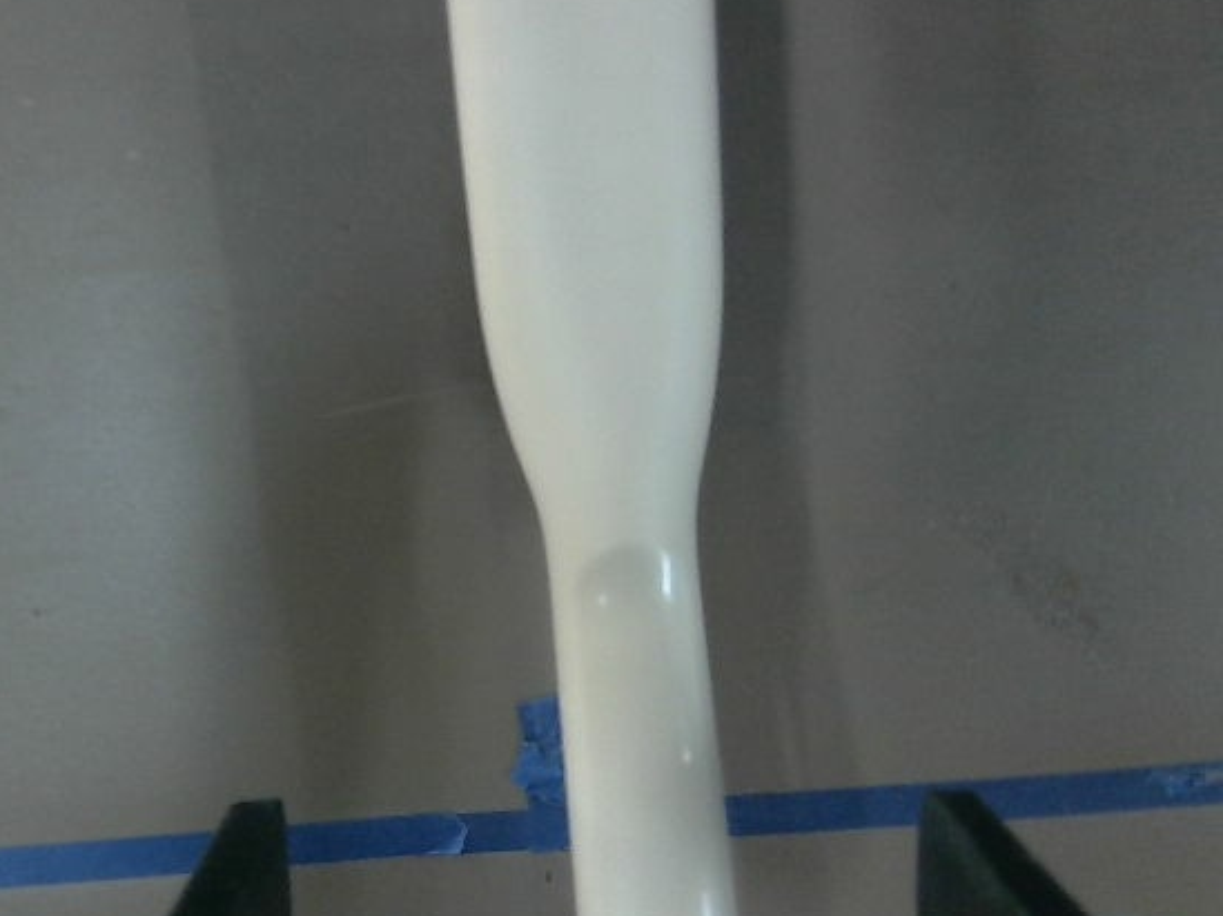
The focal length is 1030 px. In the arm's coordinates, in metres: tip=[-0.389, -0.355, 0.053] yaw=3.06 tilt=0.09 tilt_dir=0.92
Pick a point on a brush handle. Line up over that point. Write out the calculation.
Brush handle: at (582, 12)
Going straight down, the gripper lands at: (596, 821)
Error right in the image ≈ -0.002 m
Error up in the image ≈ 0.121 m
Image right, in the arm's axes = (cos(yaw), sin(yaw)) = (cos(3.06), sin(3.06)) = (-0.997, 0.082)
Image up, in the arm's axes = (-sin(yaw), cos(yaw)) = (-0.082, -0.997)
Move = error right · image right + error up · image up = -0.002 · (-0.997, 0.082) + 0.121 · (-0.082, -0.997) = (-0.008, -0.121) m
New position = tip + move = (-0.389, -0.355) + (-0.008, -0.121) = (-0.397, -0.476) m
Length of the move = √((-0.008)² + (-0.121)²) = 0.121 m
Lined up already (within 0.02 m)? 0.121 ≥ 0.02, so no
